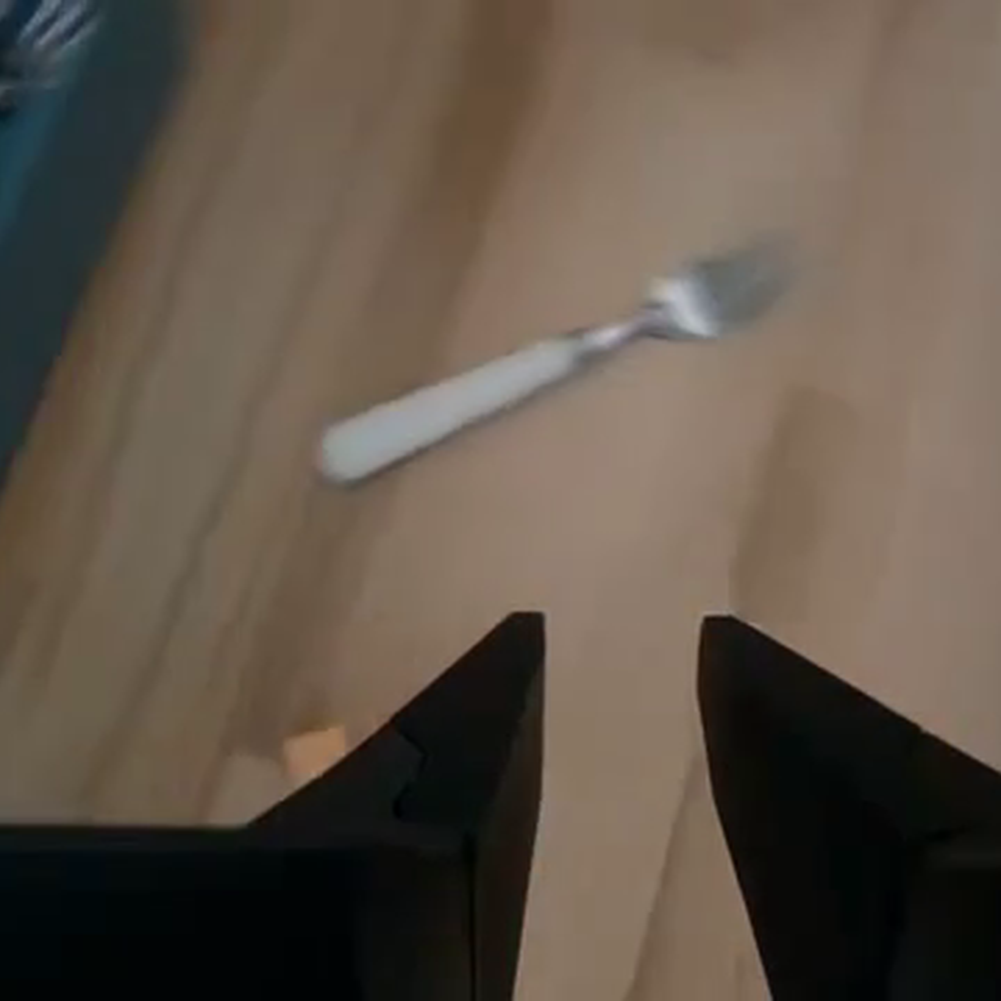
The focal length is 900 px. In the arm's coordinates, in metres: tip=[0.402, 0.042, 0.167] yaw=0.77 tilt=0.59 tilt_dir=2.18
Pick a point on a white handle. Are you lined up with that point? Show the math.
White handle: at (373, 440)
Where the gripper would land: (533, 703)
Gap right in the image ≈ -0.050 m
Gap up in the image ≈ 0.076 m
Image right, in the arm's axes = (cos(yaw), sin(yaw)) = (cos(0.77), sin(0.77)) = (0.718, 0.696)
Image up, in the arm's axes = (-sin(yaw), cos(yaw)) = (-0.696, 0.718)
Move = gap right × image right + gap up × image up = -0.050 × (0.718, 0.696) + 0.076 × (-0.696, 0.718) = (-0.089, 0.020) m
Target = tip + move = (0.402, 0.042) + (-0.089, 0.020) = (0.313, 0.062) m
Distance to move = √((-0.089)² + 0.020²) = 0.091 m
Lined up (within 0.02 m)? 0.091 ≥ 0.02, so no
